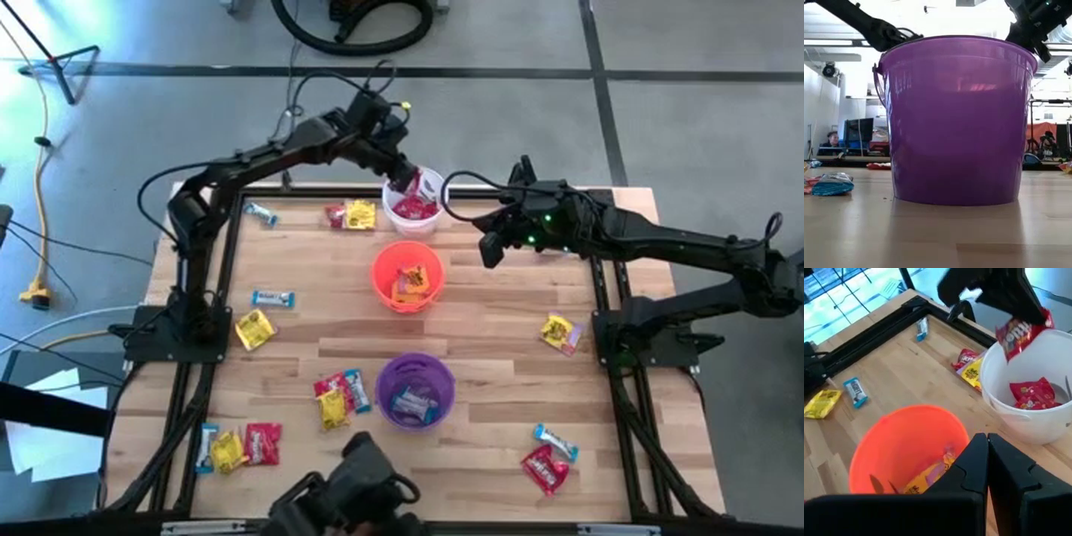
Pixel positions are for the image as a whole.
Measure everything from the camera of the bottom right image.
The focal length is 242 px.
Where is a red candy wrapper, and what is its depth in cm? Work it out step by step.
Pixel: (1022, 334)
Edge pixels: (1017, 318), (1032, 341)
Span in pixels = √((1032 - 1017)² + (341 - 318)²) = 27 px
Real span ≈ 3.2 cm
Depth = focal length × real span / span in pixels = 242 × 3.2 / 27 = 28.7 cm
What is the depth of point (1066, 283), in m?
2.077
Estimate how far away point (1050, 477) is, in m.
0.067
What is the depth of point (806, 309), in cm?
298.5
